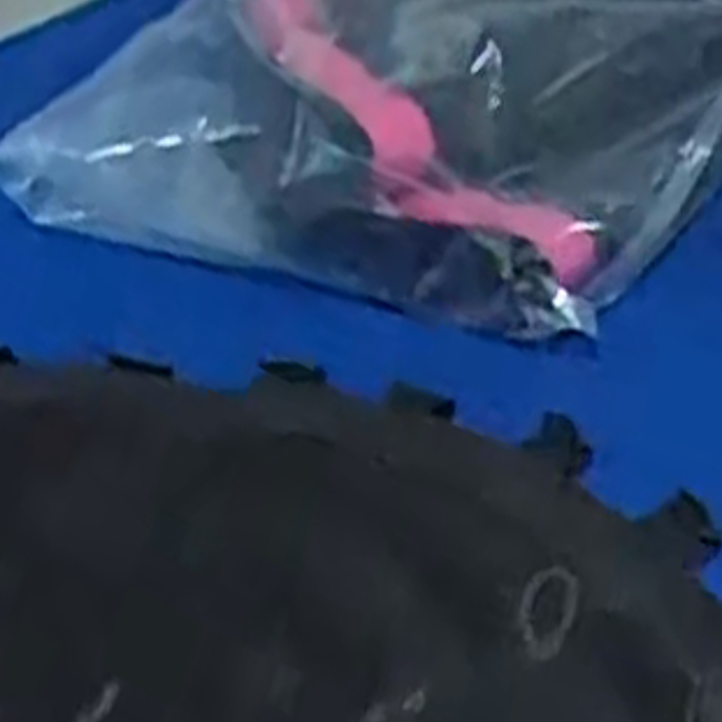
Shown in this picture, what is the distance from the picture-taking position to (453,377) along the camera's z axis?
841 mm

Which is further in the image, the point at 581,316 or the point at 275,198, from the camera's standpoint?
the point at 275,198

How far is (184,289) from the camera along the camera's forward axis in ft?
3.159

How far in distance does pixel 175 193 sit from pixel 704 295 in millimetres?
307

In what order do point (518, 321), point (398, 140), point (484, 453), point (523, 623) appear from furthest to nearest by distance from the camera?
point (398, 140) → point (518, 321) → point (484, 453) → point (523, 623)

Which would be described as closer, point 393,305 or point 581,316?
point 581,316

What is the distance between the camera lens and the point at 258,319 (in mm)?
930

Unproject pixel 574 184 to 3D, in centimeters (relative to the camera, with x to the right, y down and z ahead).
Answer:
(11.1, -9.2, 84.5)

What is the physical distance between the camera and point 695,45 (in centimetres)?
91.4

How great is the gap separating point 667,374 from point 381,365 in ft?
0.582

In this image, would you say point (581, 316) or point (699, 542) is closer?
point (699, 542)

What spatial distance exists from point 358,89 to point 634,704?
43.5 centimetres

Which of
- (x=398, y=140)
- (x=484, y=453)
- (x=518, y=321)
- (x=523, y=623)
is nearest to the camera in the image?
(x=523, y=623)

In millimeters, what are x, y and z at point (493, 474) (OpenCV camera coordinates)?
(56, 49, 693)

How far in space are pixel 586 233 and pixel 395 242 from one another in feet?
0.318

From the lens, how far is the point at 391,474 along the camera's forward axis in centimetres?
72.4

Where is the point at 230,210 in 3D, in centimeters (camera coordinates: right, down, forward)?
(-7.1, -8.2, 89.7)

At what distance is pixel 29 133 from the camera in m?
0.966

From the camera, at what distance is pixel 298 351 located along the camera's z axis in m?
0.918

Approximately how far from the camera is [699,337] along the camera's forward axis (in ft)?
2.491

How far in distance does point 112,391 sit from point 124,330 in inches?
10.67

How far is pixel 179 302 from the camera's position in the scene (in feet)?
3.229

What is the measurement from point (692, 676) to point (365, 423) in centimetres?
24.0
